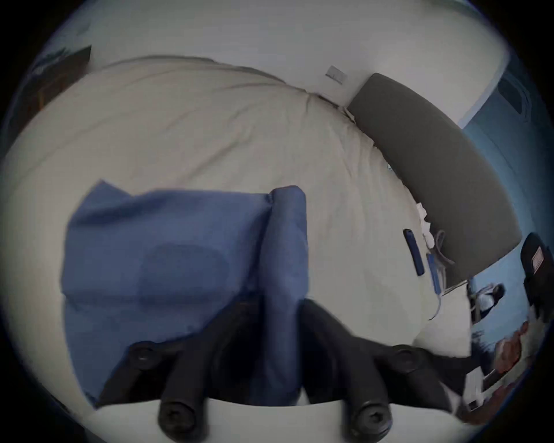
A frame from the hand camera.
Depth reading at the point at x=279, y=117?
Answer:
Approximately 39.0 centimeters.
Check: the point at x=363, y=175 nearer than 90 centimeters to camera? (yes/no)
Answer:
Yes.
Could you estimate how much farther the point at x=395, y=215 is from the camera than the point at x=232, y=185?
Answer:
Approximately 20.6 centimeters.
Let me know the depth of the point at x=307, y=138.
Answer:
Approximately 37.9 centimeters.
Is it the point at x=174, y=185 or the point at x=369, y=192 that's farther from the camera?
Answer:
The point at x=369, y=192.
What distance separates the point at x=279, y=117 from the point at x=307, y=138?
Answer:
Approximately 10.1 centimeters.
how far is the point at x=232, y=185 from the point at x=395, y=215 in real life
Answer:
Approximately 45.1 centimeters.
